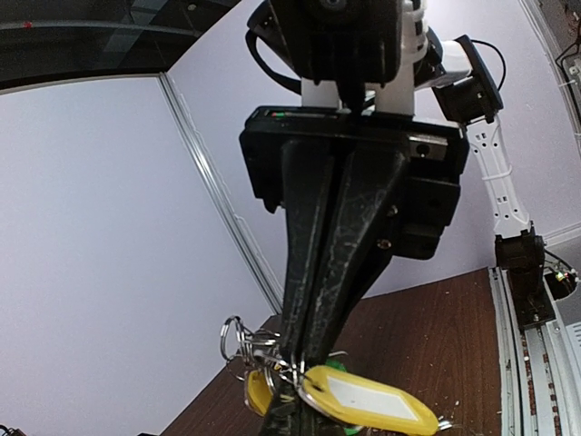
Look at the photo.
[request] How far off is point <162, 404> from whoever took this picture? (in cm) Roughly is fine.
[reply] 61 cm
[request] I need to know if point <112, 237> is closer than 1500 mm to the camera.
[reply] yes
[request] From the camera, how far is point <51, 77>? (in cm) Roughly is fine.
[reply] 179 cm
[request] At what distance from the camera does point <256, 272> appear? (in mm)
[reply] 1027 mm
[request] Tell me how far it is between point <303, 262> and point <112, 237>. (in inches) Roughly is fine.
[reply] 29 in
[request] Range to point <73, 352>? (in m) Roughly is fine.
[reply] 0.50 m
